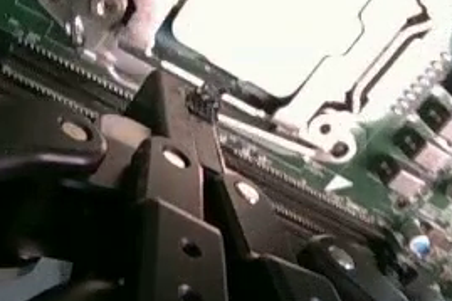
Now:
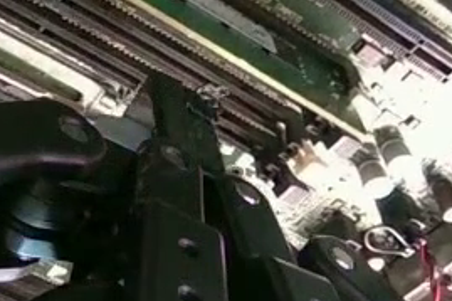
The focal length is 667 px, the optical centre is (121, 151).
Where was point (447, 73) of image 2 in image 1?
out of view
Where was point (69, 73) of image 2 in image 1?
out of view
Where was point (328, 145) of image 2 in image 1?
out of view
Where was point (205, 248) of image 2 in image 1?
on the gripper
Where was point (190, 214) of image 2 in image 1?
on the gripper
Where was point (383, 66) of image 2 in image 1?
out of view
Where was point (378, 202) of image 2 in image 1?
out of view
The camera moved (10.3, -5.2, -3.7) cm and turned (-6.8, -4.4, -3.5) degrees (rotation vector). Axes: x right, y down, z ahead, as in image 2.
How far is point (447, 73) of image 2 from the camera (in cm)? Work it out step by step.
Same point in image 1: out of view, so can't triangulate
Depth by eye ≈ 16.4 cm
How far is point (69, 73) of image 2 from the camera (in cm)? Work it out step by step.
Same point in image 1: out of view, so can't triangulate
Depth by eye ≈ 18.1 cm
